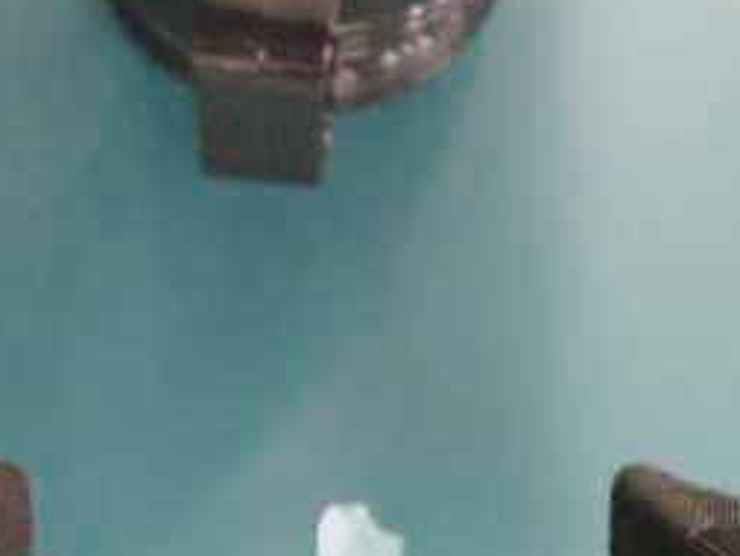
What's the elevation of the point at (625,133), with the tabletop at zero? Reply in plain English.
The point at (625,133) is 0.000 m above the tabletop.
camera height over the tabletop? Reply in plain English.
The lens's height over the tabletop is 0.247 m.
